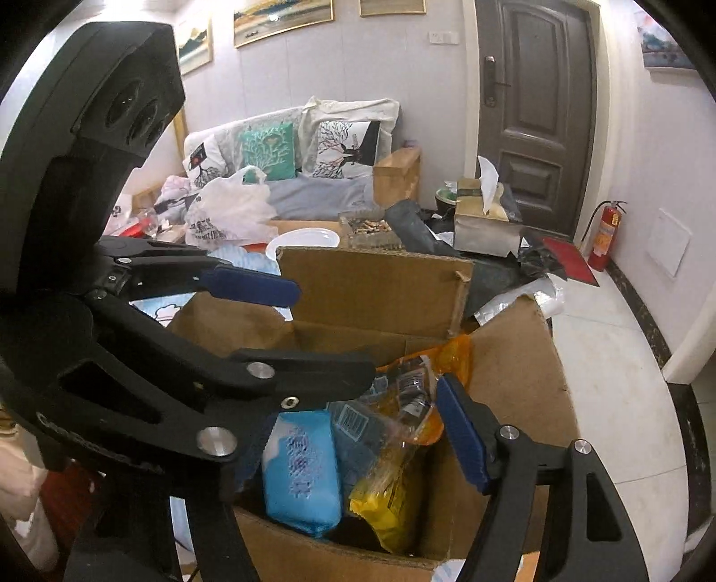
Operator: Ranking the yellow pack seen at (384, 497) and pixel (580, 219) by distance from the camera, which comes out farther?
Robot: pixel (580, 219)
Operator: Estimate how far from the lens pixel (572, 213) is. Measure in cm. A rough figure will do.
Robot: 155 cm
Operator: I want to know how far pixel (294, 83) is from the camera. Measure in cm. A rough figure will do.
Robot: 138 cm
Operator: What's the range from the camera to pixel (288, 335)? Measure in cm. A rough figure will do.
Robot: 23 cm
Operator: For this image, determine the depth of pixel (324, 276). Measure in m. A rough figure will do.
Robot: 0.19 m
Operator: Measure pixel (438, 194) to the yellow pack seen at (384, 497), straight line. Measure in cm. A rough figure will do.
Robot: 147 cm
